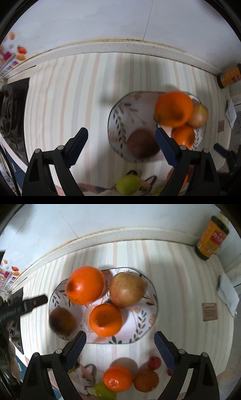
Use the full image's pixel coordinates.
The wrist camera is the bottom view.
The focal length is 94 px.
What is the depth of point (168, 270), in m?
0.204
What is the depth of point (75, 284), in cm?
14.5
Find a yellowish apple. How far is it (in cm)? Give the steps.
Location: (127, 289)
Edge pixels: (120, 308), (132, 273)
Size in pixels = √((132 − 120)² + (308 − 273)²) = 37 px
True size ≈ 6.1 cm
Depth = focal length × true size ÷ size in pixels = 94 × 6.1 ÷ 37 = 15.5 cm
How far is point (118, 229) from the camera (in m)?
0.199
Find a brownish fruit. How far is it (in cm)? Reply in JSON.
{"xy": [146, 380], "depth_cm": 13.2}
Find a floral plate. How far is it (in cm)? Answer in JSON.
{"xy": [135, 323], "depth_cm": 18.7}
